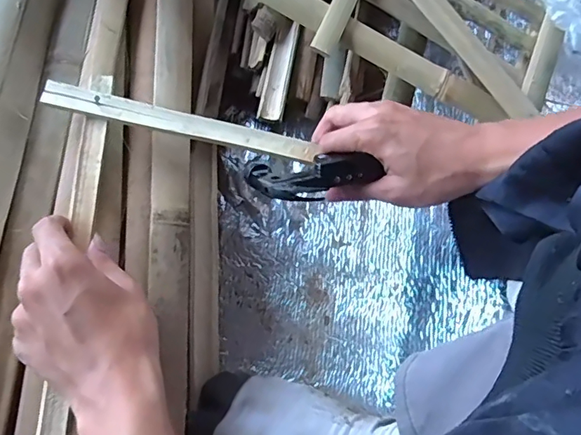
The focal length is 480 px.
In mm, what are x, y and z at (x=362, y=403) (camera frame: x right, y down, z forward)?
(67, 174, 452)

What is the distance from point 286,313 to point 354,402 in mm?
105

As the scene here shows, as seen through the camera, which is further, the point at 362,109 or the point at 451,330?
the point at 451,330

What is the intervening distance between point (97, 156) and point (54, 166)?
43mm

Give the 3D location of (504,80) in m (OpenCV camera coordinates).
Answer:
(0.210, -0.135, 0.474)

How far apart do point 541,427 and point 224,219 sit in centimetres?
37.7

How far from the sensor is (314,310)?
0.48 m

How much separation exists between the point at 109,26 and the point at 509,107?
0.39 m

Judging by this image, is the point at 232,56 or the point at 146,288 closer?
the point at 146,288

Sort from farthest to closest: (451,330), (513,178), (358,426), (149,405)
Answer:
1. (451,330)
2. (358,426)
3. (513,178)
4. (149,405)

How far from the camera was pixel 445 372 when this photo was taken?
0.31m

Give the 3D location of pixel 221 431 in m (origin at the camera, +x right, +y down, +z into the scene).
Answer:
(-0.056, 0.175, 0.394)

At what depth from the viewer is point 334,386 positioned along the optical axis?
459 millimetres

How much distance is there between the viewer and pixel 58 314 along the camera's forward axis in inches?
11.66

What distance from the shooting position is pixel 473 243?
40.3 cm

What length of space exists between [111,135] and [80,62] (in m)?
0.08

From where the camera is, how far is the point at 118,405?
0.27 meters

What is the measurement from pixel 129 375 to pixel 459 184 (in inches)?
10.14

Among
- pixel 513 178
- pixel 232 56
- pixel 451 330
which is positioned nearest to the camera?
pixel 513 178

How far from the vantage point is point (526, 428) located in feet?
0.58

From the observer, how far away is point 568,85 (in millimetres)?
524

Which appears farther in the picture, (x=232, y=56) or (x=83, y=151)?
(x=232, y=56)

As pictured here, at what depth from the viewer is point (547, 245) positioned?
0.836ft
